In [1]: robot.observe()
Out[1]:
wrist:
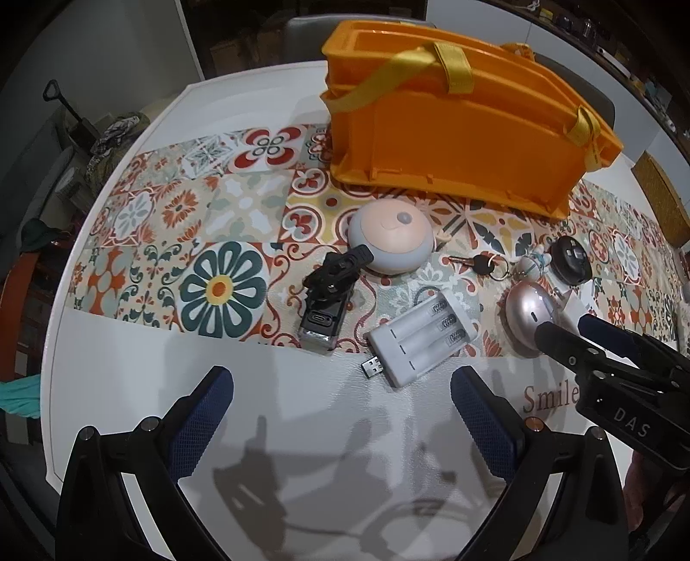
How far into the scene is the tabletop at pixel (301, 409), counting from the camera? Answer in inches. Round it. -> About 7 inches
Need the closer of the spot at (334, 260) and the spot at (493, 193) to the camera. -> The spot at (334, 260)
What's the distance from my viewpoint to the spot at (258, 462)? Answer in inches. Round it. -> About 7 inches
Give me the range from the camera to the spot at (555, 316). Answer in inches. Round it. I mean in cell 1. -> About 7 inches
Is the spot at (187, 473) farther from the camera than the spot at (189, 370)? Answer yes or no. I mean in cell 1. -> No
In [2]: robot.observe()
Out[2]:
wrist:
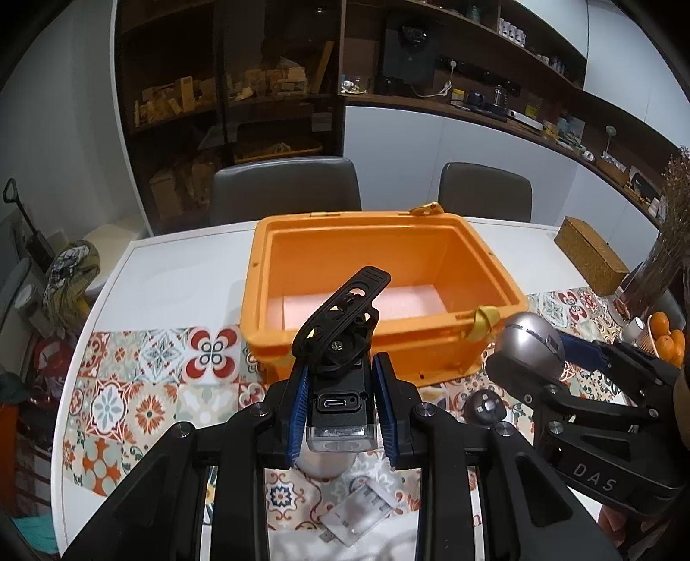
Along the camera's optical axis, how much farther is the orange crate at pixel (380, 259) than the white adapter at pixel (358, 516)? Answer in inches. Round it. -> About 7 inches
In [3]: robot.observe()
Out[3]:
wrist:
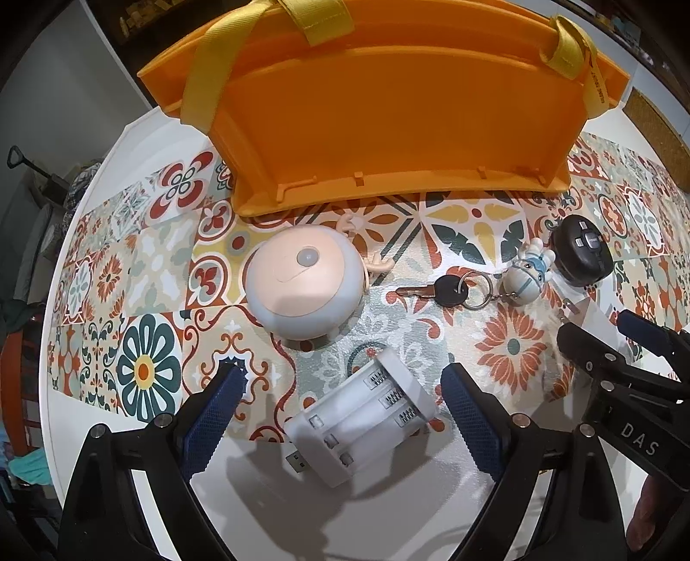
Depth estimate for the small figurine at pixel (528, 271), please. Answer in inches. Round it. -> About 5 inches
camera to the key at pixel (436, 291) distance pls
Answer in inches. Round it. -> About 6 inches
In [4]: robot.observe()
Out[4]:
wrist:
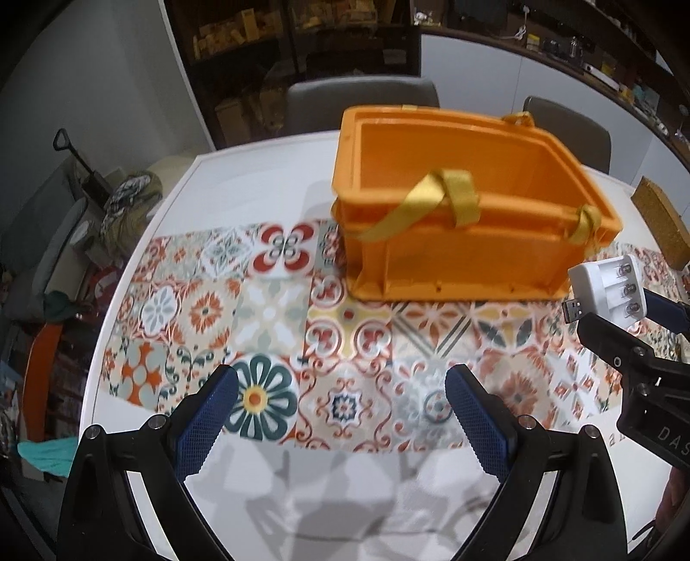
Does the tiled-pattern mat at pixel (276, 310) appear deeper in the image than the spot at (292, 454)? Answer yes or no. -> Yes
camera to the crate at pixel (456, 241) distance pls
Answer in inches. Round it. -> About 8 inches
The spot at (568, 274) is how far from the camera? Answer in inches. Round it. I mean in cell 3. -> About 6 inches
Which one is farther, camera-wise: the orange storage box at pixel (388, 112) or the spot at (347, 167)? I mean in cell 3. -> The spot at (347, 167)
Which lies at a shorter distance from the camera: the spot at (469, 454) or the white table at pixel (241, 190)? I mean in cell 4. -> The spot at (469, 454)
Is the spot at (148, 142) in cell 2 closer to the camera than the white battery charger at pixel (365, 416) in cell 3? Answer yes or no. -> No
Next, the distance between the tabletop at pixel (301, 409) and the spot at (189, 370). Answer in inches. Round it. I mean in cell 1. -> About 4 inches
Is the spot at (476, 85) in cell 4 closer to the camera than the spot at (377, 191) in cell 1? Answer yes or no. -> No
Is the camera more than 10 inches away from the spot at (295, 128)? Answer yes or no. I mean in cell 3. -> No
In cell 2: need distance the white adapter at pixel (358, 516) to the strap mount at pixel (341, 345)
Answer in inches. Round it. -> About 9 inches
